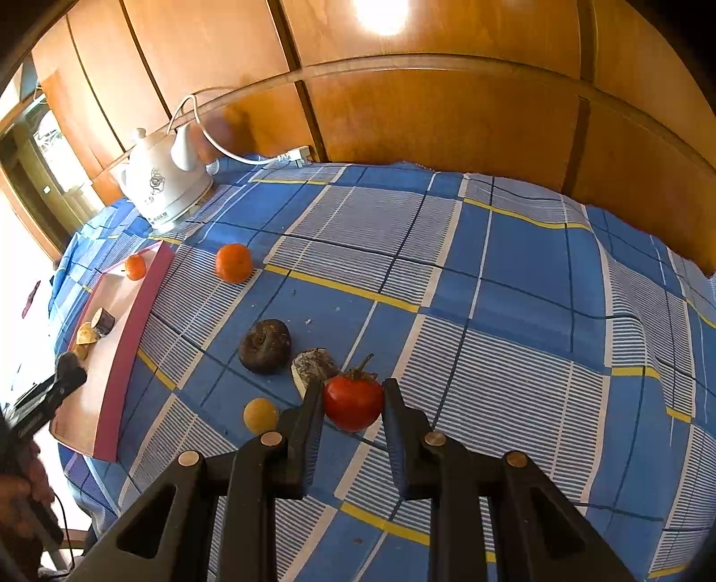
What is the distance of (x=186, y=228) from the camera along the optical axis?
0.36 metres

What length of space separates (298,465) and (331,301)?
0.17 meters

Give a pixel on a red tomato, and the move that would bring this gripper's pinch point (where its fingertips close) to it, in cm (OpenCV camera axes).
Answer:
(354, 402), offset (0.0, -0.2, -2.6)

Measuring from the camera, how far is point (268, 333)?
201mm

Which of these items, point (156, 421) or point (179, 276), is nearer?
point (156, 421)

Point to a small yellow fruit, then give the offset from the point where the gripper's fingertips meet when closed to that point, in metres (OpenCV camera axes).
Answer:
(261, 415), offset (-0.062, 0.033, 0.040)

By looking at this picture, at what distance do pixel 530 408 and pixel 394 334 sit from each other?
0.386 ft

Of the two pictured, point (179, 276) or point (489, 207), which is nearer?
point (489, 207)

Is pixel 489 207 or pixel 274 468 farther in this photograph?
pixel 489 207

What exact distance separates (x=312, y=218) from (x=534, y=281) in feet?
0.81

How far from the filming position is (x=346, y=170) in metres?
0.35

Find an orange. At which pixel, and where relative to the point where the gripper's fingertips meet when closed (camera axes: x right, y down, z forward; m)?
(233, 262), offset (-0.116, -0.085, 0.117)

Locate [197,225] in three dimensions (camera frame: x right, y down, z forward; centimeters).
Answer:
(-23.7, -13.3, 35.9)

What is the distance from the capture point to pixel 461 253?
23.6 centimetres

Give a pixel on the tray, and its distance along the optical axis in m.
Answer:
(129, 340), 0.233 m

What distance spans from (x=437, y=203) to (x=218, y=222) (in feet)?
0.95

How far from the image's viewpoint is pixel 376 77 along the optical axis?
10.12 inches

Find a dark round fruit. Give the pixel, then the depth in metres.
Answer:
[264, 345], 0.196 metres

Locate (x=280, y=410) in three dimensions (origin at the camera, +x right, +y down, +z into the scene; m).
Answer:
(-0.052, 0.072, 0.189)

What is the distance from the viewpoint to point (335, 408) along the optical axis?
104mm

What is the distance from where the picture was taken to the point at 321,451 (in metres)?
0.17

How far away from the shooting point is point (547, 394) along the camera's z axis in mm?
155
